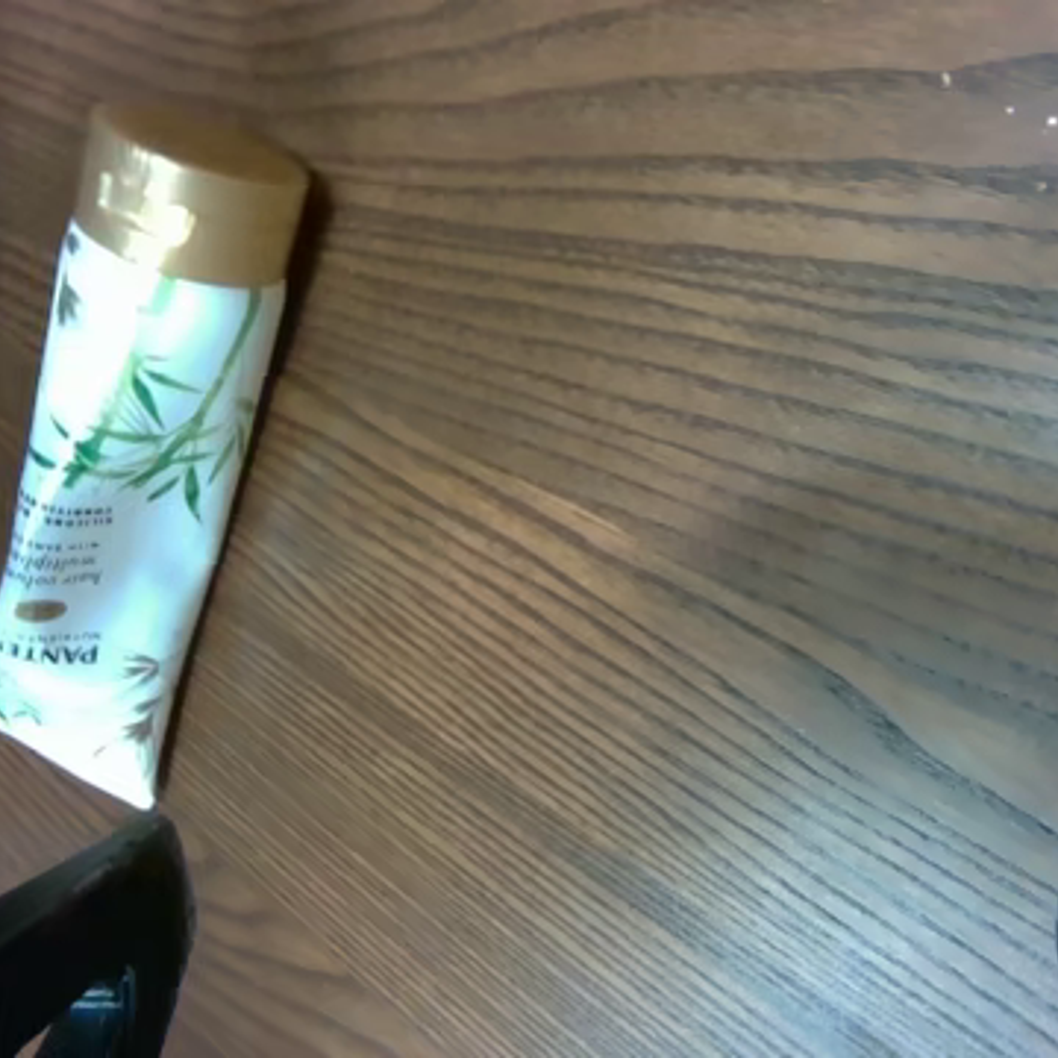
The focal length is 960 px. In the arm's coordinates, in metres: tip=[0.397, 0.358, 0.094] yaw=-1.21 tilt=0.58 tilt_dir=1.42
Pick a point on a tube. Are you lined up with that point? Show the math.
Tube: pixel (63, 665)
Going straight down, the gripper lands at: (884, 639)
Gap right in the picture ≈ -0.218 m
Gap up in the picture ≈ -0.030 m
Picture right, in the arm's axes = (cos(yaw), sin(yaw)) = (cos(-1.21), sin(-1.21)) = (0.353, -0.936)
Picture up, in the arm's axes = (-sin(yaw), cos(yaw)) = (0.936, 0.353)
Move = gap right · picture right + gap up · picture up = -0.218 · (0.353, -0.936) + (-0.030) · (0.936, 0.353) = (-0.105, 0.193) m
New position = tip + move = (0.397, 0.358) + (-0.105, 0.193) = (0.292, 0.551) m
Length of the move = √((-0.105)² + 0.193²) = 0.220 m
Lined up (within 0.02 m)? 0.220 ≥ 0.02, so no
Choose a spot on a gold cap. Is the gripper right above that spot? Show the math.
Gold cap: pixel (195, 189)
Going straight down, the gripper lands at: (884, 639)
Gap right in the picture ≈ -0.143 m
Gap up in the picture ≈ 0.089 m
Picture right, in the arm's axes = (cos(yaw), sin(yaw)) = (cos(-1.21), sin(-1.21)) = (0.353, -0.936)
Picture up, in the arm's axes = (-sin(yaw), cos(yaw)) = (0.936, 0.353)
Move = gap right · picture right + gap up · picture up = -0.143 · (0.353, -0.936) + 0.089 · (0.936, 0.353) = (0.033, 0.165) m
New position = tip + move = (0.397, 0.358) + (0.033, 0.165) = (0.430, 0.523) m
Length of the move = √(0.033² + 0.165²) = 0.168 m
Lined up (within 0.02 m)? 0.168 ≥ 0.02, so no
